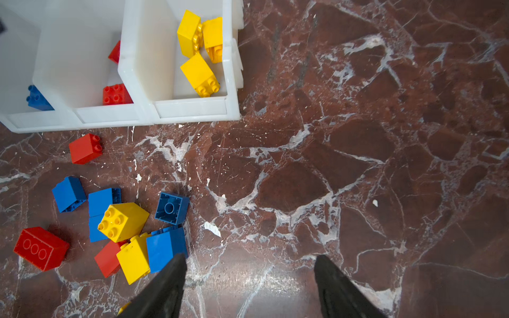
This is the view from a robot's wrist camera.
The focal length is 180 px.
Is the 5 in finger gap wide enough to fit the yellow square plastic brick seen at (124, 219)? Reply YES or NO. YES.
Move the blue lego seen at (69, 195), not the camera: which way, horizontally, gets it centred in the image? right
